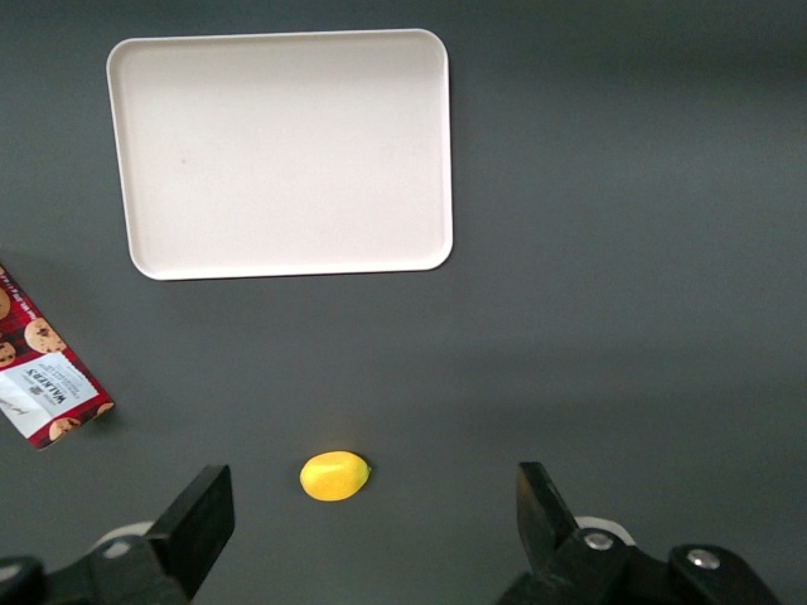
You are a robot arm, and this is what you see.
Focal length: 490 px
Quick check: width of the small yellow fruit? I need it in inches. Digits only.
2.2
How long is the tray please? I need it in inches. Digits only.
15.0
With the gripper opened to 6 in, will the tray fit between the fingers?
No
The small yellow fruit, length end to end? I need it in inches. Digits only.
3.2
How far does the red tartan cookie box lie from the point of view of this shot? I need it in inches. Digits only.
21.7
